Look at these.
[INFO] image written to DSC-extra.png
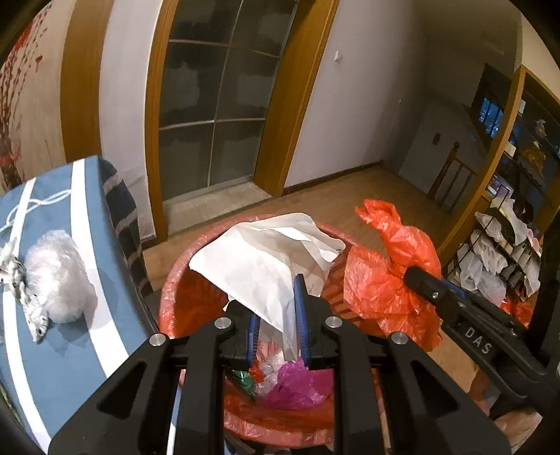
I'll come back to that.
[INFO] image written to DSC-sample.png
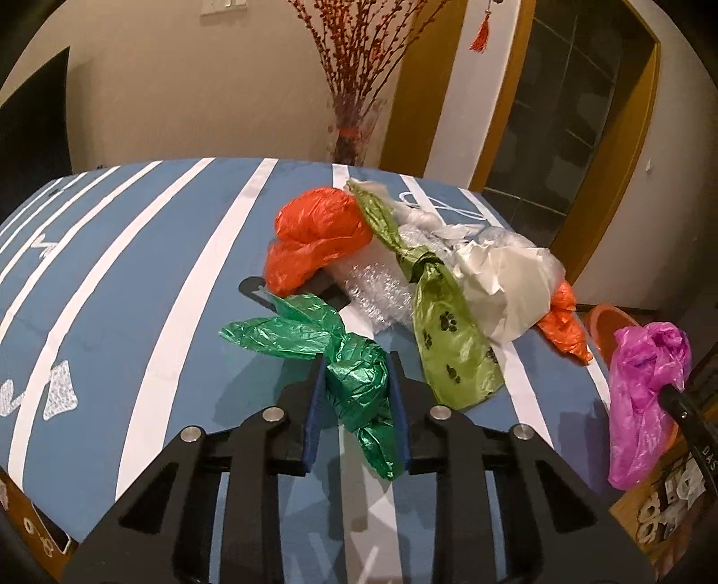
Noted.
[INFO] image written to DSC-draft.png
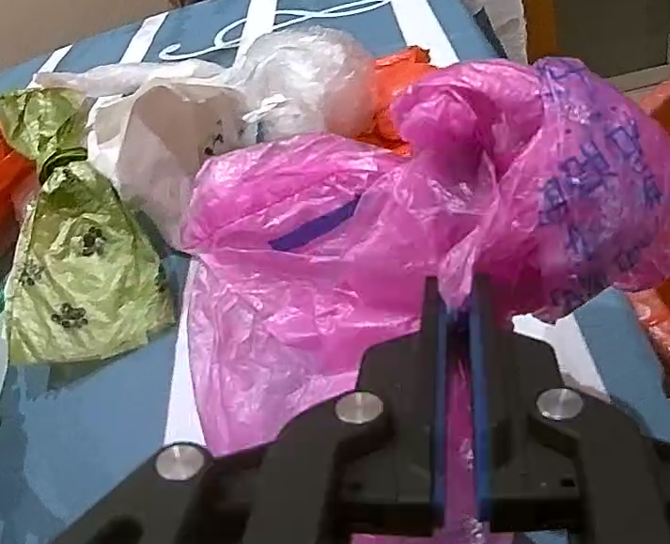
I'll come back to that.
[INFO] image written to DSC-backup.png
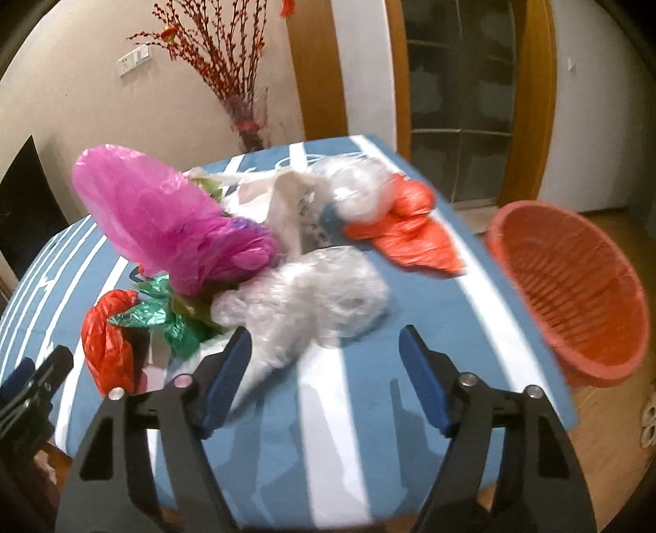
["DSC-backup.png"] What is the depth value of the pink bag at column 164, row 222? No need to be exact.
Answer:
126 mm.
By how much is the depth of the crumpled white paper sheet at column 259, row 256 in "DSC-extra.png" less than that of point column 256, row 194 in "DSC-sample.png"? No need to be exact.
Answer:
227 mm.
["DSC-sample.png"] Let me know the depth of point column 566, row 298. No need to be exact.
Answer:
243 mm.
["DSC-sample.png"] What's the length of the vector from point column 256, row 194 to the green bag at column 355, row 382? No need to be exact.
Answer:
315 mm.
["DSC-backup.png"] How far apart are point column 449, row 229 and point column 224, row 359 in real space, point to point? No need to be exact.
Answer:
229 mm.
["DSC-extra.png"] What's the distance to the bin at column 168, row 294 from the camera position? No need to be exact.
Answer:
173 mm.
